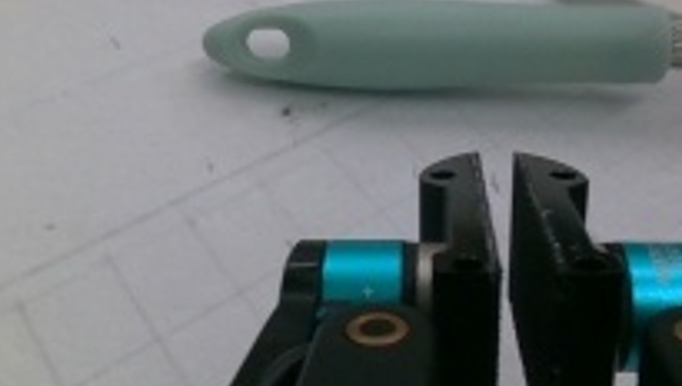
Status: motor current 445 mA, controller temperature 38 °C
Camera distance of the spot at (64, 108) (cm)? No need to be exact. That's 20cm.
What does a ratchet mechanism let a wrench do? Turn a fastener one way without being repositioned
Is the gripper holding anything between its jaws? No, nothing is held.
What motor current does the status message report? 445 mA
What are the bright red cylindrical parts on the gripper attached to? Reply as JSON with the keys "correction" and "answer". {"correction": "The cylindrical parts are bright blue, not red.", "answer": "They are attached to the black gripper parts."}
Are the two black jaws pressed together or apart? The jaws are slightly apart, with a narrow gap between them.
